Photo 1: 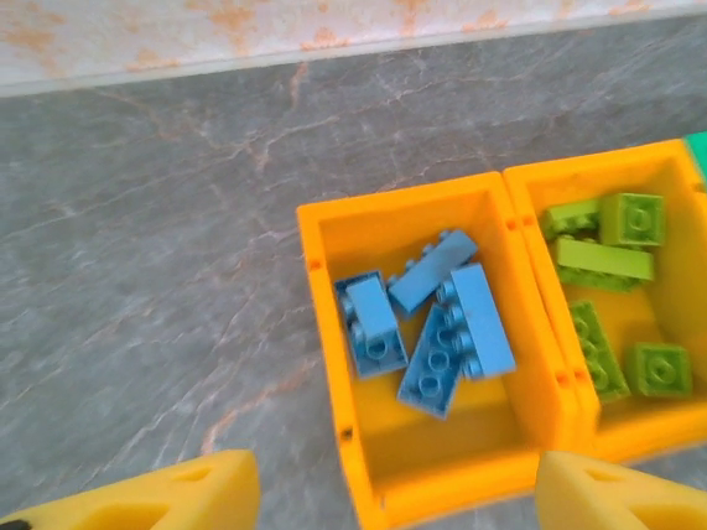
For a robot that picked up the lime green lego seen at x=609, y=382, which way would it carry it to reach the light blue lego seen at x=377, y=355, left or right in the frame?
left

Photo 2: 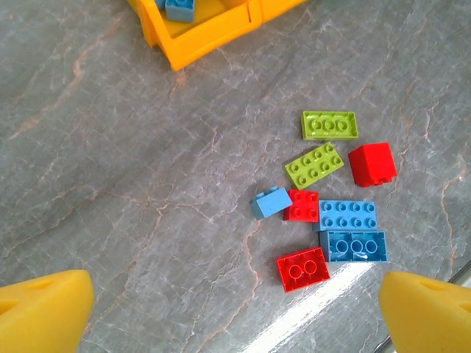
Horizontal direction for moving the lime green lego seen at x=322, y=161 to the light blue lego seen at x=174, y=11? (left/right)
left

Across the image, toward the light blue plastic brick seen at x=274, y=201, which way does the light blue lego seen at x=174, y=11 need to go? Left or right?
right

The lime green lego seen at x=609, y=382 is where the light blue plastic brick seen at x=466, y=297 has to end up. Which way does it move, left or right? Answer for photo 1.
right

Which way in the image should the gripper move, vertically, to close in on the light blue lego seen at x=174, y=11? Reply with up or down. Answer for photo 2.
up

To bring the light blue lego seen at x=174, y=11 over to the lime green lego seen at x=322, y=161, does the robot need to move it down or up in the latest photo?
down

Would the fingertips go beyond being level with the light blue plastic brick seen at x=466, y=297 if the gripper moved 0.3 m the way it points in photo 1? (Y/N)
Y

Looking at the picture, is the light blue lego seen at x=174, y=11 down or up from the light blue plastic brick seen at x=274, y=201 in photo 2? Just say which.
up

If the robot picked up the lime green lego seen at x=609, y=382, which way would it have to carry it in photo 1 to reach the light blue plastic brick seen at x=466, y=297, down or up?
up

